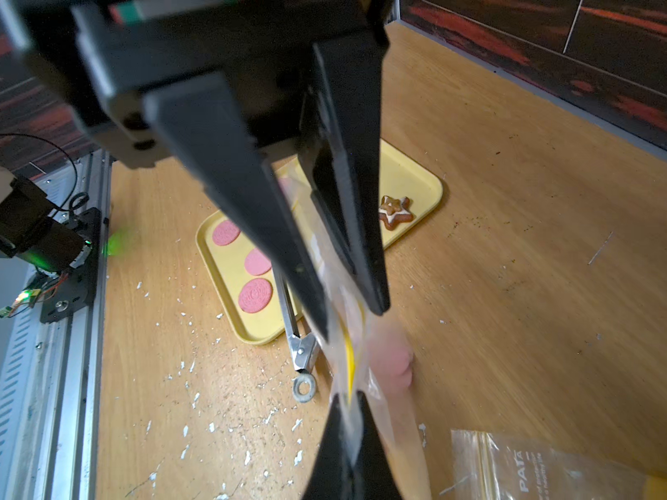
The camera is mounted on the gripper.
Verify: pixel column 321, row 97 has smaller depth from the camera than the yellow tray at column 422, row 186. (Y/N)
Y
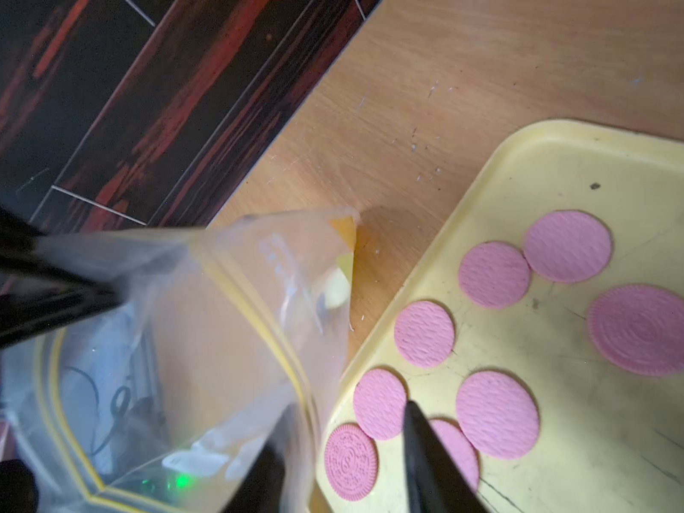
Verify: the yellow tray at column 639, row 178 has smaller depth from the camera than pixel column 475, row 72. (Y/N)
Y
